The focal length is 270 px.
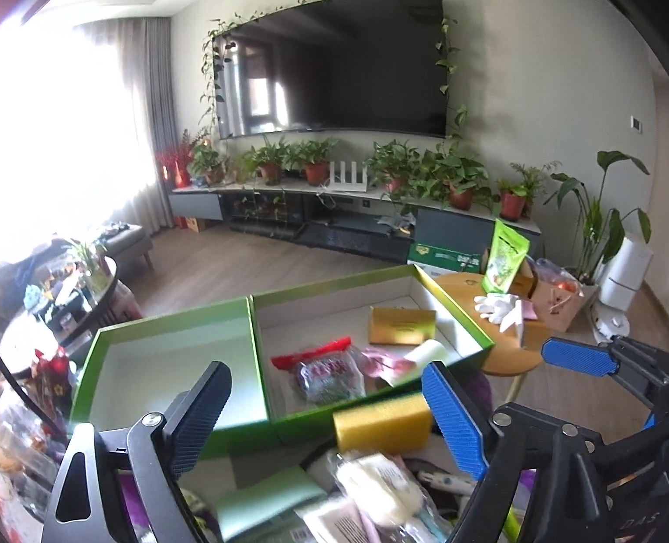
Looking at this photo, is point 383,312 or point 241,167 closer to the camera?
point 383,312

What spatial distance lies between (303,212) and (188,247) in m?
1.015

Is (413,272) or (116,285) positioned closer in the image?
(413,272)

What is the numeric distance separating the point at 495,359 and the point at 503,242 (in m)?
0.329

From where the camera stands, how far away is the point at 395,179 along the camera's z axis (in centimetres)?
129.8

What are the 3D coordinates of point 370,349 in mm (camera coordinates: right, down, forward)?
(52, 112, 377)

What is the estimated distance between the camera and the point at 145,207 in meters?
2.057

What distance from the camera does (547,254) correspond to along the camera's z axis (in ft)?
4.055

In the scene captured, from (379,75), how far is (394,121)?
0.953 ft

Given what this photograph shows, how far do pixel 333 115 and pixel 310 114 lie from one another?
0.161m

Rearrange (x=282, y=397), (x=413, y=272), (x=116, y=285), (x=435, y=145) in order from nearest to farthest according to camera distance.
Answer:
(x=282, y=397)
(x=413, y=272)
(x=116, y=285)
(x=435, y=145)

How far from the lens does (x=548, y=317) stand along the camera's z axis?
1.041 meters

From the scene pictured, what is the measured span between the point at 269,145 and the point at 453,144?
111.9cm

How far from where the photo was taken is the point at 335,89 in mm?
1341

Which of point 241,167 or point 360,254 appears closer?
point 360,254

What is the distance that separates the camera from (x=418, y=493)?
14.3 cm

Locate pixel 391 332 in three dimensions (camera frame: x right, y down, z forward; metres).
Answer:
(0.082, 0.086, 0.371)

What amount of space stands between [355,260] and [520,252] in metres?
1.124

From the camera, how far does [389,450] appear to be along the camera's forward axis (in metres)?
0.226

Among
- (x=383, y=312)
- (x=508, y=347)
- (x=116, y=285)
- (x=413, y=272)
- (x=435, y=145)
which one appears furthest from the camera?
(x=435, y=145)

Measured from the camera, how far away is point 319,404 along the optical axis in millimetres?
268

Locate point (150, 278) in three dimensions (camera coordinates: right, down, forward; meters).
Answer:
(-1.282, 0.027, 1.569)

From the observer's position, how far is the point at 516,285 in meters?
1.071
